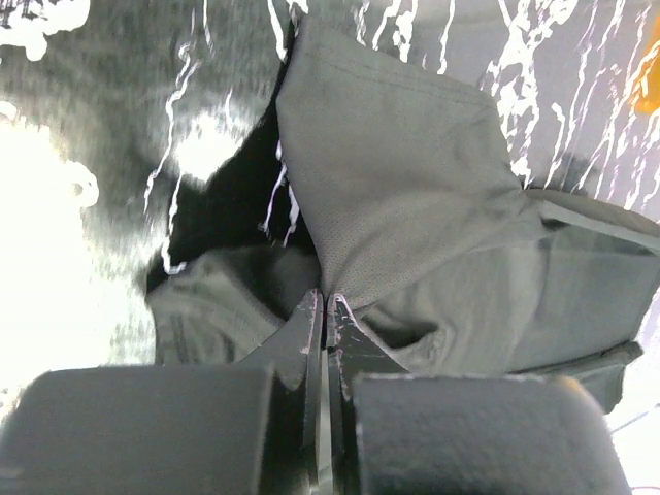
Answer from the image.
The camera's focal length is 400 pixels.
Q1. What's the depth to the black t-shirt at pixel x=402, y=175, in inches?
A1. Approximately 9.4 inches.

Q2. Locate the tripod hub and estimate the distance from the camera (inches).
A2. Not in the image.

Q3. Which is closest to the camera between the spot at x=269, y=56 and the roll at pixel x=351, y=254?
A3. Not in the image.

